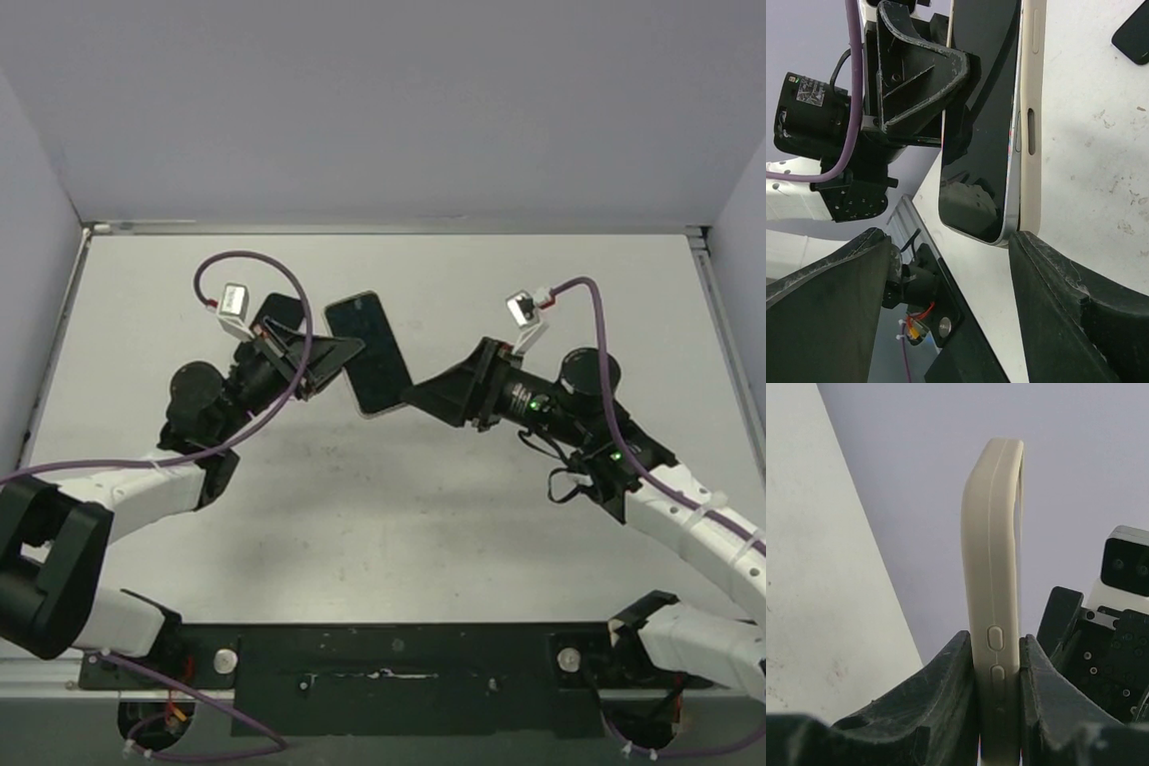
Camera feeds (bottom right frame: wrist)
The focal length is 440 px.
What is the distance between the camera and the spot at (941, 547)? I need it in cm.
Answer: 80.9 cm
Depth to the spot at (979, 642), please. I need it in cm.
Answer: 10.4 cm
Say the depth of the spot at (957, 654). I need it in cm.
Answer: 11.8 cm
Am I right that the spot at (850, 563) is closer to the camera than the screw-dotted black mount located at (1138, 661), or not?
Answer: no
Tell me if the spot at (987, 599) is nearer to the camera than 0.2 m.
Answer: yes
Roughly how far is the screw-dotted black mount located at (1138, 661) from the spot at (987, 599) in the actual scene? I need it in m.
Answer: 0.213 m
